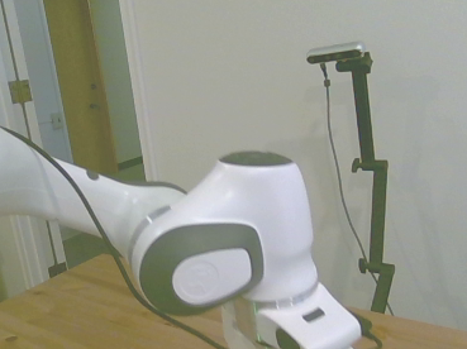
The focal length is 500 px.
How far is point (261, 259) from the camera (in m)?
0.436
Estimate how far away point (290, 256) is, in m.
0.449
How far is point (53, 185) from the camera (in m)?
0.482
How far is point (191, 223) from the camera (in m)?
0.425
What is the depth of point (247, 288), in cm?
43.4
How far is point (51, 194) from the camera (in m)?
0.483
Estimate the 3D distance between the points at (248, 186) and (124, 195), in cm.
14.8
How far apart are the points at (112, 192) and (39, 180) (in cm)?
7.7
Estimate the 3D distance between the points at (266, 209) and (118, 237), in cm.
16.7
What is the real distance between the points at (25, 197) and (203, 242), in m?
0.173
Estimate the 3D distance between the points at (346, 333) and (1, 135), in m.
0.337
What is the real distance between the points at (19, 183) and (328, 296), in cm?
30.6
